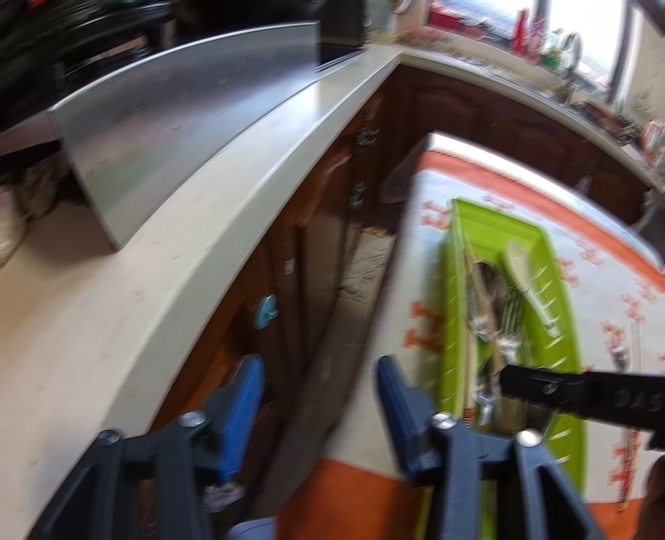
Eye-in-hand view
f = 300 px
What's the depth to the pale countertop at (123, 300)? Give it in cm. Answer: 11.4
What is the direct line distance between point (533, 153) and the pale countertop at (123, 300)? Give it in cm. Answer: 110.9
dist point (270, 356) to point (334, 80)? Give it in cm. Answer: 39.7
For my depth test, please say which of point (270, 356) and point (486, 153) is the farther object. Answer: point (486, 153)
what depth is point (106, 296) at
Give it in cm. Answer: 11.4
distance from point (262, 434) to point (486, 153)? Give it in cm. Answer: 64.9
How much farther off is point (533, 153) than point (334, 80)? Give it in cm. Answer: 42.0
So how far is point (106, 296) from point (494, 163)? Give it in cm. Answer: 56.1
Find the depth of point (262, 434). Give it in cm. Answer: 43.7
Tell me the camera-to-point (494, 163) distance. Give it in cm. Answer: 44.9
